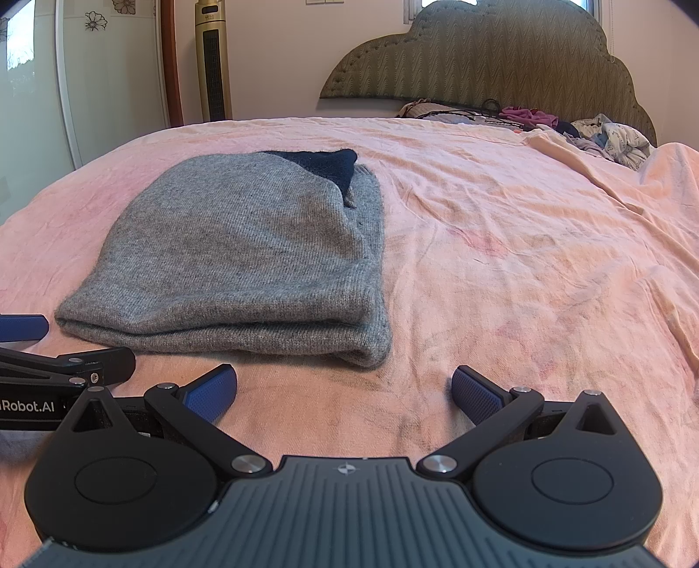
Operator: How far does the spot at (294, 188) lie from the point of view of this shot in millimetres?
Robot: The depth is 230 millimeters.
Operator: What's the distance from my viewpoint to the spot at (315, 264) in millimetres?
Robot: Roughly 180 millimeters from the viewpoint.
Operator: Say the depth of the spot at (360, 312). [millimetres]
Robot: Roughly 139 millimeters.
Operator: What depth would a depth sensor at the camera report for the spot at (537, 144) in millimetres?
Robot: The depth is 520 millimeters.
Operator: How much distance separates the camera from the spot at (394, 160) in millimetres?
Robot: Looks like 397 millimeters.
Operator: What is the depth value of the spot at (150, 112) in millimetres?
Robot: Estimated at 1156 millimeters.
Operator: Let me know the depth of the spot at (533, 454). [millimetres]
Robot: The camera is 53 millimeters from the spot at (533, 454).
